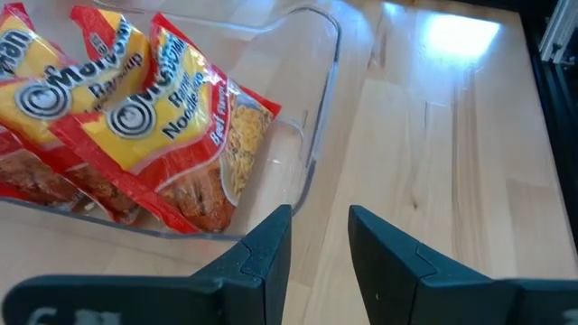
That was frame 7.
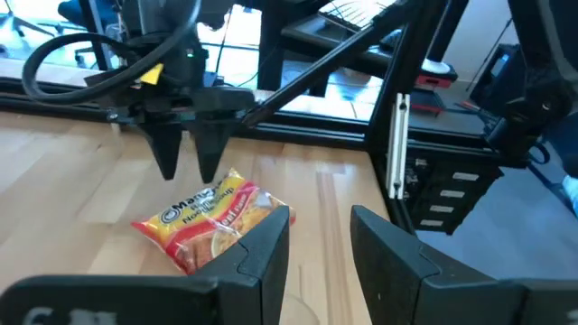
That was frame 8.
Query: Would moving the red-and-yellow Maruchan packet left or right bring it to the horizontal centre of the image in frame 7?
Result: Right.
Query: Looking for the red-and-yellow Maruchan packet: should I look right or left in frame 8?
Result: Left.
